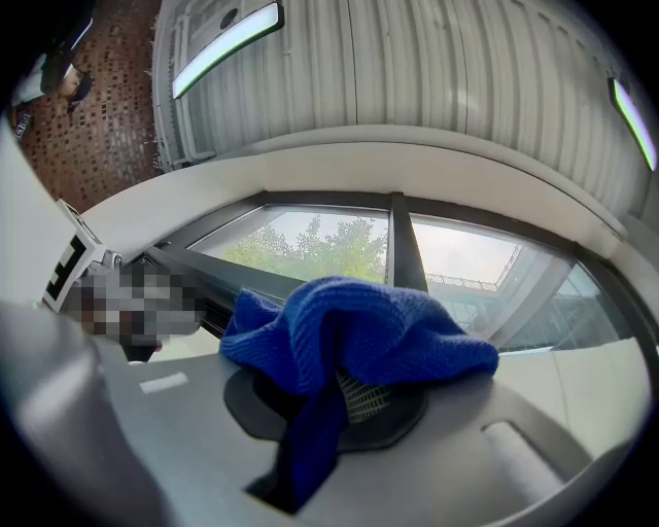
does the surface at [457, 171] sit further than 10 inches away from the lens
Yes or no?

yes

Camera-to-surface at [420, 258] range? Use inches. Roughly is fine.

13 inches

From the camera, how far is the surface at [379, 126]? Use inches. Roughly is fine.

28 inches

